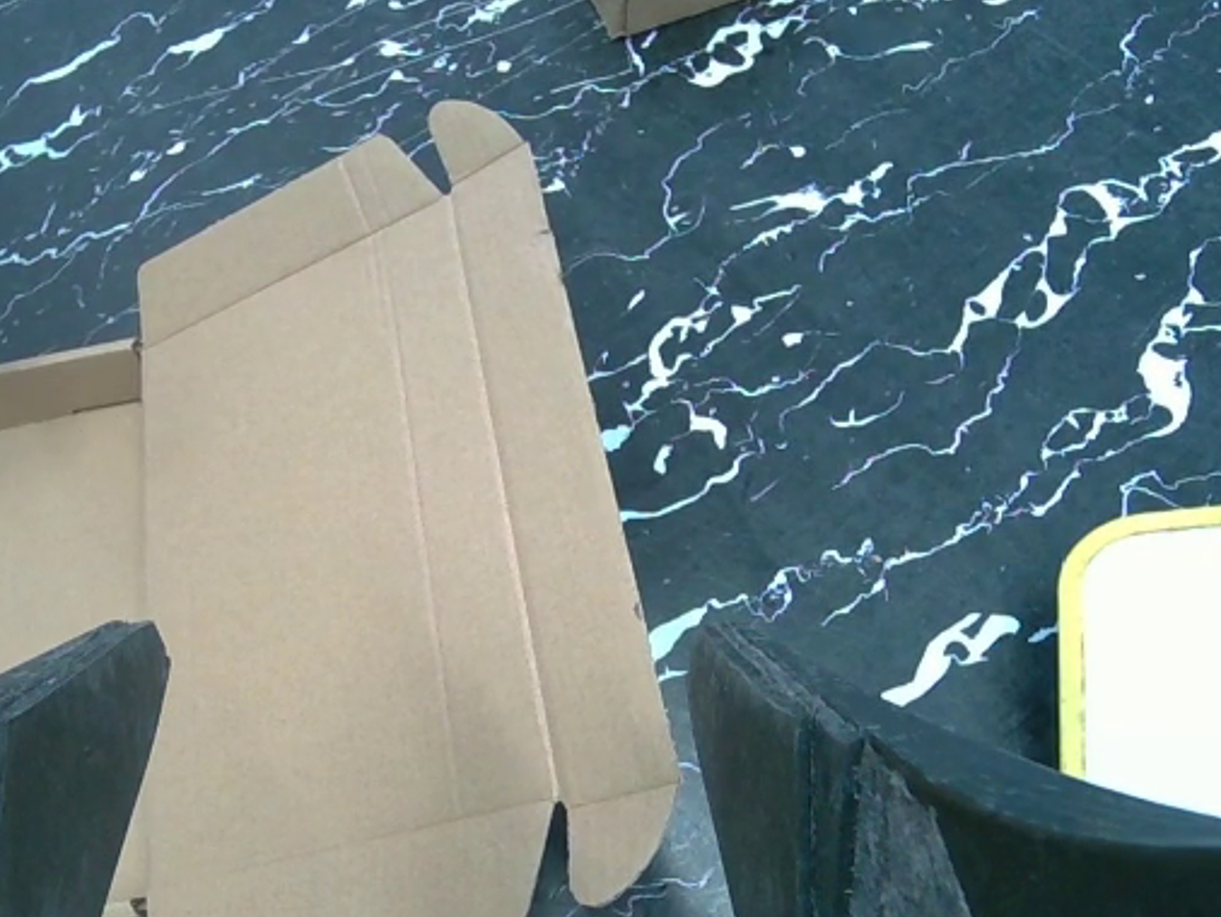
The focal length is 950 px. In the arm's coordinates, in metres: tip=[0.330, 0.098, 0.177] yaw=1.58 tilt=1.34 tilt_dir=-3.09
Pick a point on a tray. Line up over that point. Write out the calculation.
Tray: pixel (1169, 659)
Going straight down, the gripper lands at: (490, 771)
Offset right in the image ≈ 0.174 m
Offset up in the image ≈ 0.025 m
Image right, in the arm's axes = (cos(yaw), sin(yaw)) = (cos(1.58), sin(1.58)) = (-0.009, 1.000)
Image up, in the arm's axes = (-sin(yaw), cos(yaw)) = (-1.000, -0.009)
Move = offset right × image right + offset up × image up = 0.174 × (-0.009, 1.000) + 0.025 × (-1.000, -0.009) = (-0.027, 0.174) m
Goal = tip + move = (0.330, 0.098) + (-0.027, 0.174) = (0.303, 0.272) m
Distance to move = √((-0.027)² + 0.174²) = 0.176 m
Lined up already (within 0.02 m)? 0.176 ≥ 0.02, so no
